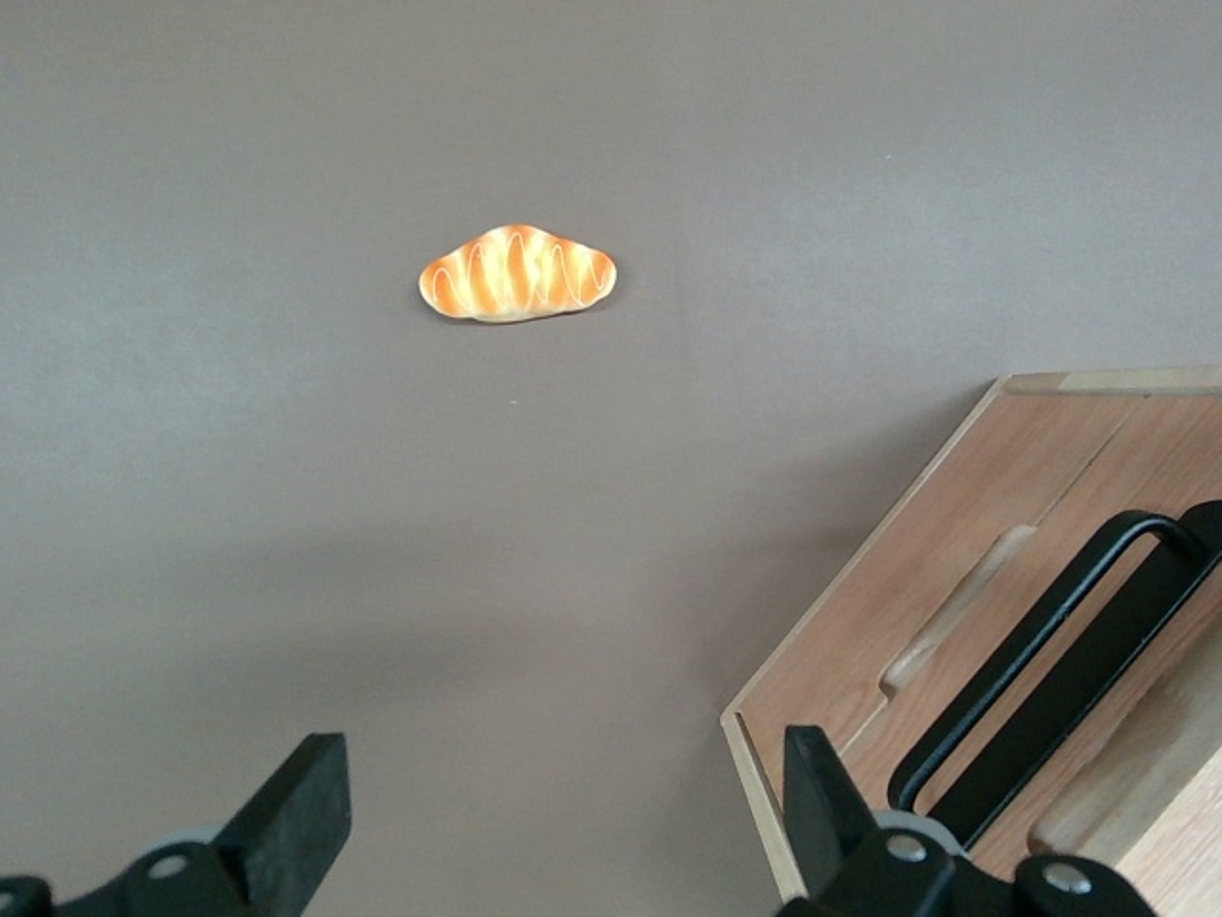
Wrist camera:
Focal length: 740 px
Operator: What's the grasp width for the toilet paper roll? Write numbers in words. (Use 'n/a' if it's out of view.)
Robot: n/a
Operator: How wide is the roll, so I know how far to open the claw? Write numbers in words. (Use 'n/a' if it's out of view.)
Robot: Six centimetres
